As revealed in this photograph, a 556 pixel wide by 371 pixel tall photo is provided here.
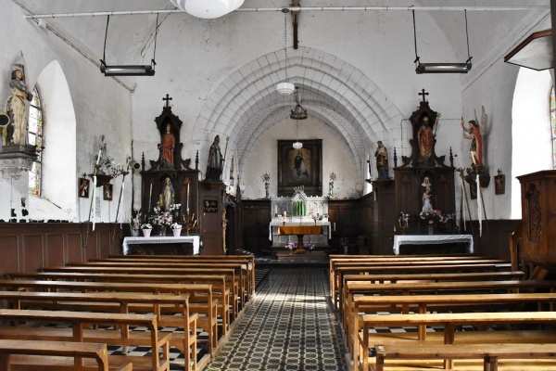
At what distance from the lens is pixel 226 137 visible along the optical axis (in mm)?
16578

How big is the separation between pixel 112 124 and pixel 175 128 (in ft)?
6.39

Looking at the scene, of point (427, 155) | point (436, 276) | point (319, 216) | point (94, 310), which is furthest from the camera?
point (319, 216)

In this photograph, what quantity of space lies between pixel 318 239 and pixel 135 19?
38.0ft

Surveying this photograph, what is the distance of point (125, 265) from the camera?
879 centimetres

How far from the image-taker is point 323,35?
1545 cm

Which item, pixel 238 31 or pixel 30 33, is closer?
pixel 30 33

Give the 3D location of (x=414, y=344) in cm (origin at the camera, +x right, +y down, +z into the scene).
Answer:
(85, 99, 325)

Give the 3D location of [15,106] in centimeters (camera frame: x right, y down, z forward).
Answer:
(-425, -128, 848)

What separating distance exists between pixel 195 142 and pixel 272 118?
750 centimetres

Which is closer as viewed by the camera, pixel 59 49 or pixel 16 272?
pixel 16 272

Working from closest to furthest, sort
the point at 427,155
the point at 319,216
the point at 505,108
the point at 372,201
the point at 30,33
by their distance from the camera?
the point at 30,33 < the point at 505,108 < the point at 427,155 < the point at 372,201 < the point at 319,216

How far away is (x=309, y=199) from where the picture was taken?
22.2 m

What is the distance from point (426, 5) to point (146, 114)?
8.48 m

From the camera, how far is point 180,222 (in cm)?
1470

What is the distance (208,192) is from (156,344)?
37.7 feet

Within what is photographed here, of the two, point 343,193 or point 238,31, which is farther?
point 343,193

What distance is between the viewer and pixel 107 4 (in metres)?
12.2

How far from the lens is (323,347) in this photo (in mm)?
6133

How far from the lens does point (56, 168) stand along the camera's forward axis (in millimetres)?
11250

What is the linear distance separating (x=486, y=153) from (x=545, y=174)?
7403 millimetres

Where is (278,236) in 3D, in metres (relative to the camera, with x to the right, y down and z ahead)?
(0.02, 2.11, 21.44)

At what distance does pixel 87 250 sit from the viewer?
11516 mm
